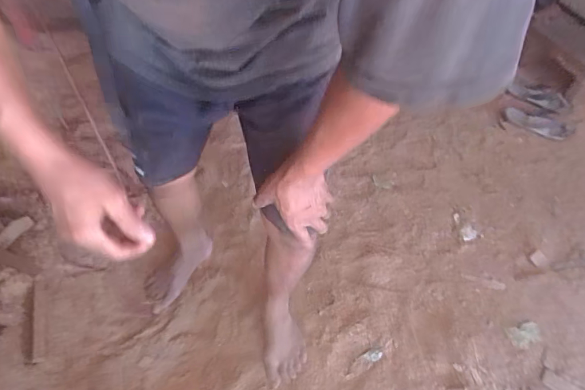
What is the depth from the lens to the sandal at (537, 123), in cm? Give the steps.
Edge pixels: (502, 110), (570, 135)
Real size across the view ≈ 26.5 cm
Size in pixels = √((570 - 502)² + (135 - 110)²) = 72 px
Focal length ≈ 400 px
Distance = focal length × real size / size in pixels = 400 × 26.5 / 72 = 147.2 cm
